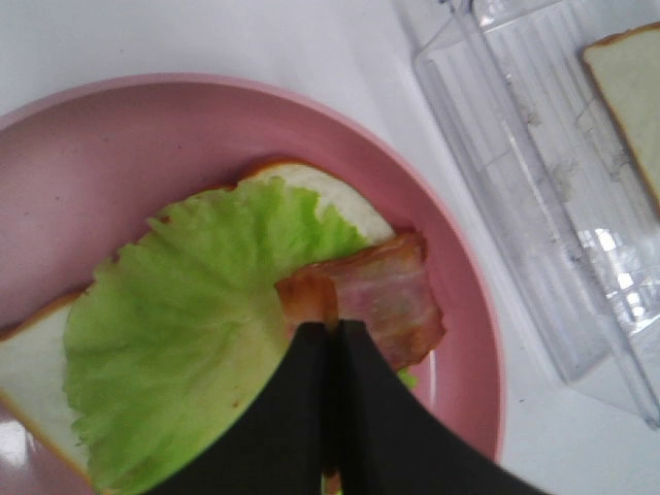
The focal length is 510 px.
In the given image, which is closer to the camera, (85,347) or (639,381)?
(85,347)

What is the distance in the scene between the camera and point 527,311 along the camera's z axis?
24.1 centimetres

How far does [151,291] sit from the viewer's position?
15.8 cm

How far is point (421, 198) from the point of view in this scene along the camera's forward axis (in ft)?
0.63

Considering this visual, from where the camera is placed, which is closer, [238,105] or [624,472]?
[238,105]

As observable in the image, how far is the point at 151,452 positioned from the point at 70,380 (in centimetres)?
3.2

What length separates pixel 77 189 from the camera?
16.9 cm

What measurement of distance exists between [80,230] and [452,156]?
0.16m

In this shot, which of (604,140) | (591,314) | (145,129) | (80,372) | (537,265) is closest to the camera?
(80,372)

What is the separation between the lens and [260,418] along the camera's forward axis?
0.256 feet

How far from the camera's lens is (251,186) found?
0.568 feet

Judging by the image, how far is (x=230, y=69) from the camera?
0.20 meters

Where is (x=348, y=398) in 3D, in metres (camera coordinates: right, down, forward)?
(0.003, 0.030, 0.088)

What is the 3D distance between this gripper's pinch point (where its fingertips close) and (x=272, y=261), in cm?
5.8

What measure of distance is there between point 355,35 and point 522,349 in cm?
16.1

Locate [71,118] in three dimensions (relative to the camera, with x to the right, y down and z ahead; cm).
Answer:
(-7.8, -3.2, 15.6)

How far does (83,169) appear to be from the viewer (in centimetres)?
16.9

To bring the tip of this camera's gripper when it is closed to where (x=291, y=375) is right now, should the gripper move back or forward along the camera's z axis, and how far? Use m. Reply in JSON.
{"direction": "back", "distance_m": 0.030}

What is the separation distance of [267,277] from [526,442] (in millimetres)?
151

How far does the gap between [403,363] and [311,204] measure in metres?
0.06

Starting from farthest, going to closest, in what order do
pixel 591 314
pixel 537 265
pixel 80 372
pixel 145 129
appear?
1. pixel 537 265
2. pixel 591 314
3. pixel 145 129
4. pixel 80 372

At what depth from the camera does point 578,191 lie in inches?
10.13

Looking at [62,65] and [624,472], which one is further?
[624,472]

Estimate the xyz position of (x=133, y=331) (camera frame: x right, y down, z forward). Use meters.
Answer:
(-0.059, 0.032, 0.155)

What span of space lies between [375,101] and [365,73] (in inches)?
0.50

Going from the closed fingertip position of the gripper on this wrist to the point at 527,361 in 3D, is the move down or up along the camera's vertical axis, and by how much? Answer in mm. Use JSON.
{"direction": "down", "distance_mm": 32}

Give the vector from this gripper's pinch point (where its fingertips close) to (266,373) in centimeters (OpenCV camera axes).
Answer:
(-2.0, 1.7, 4.7)
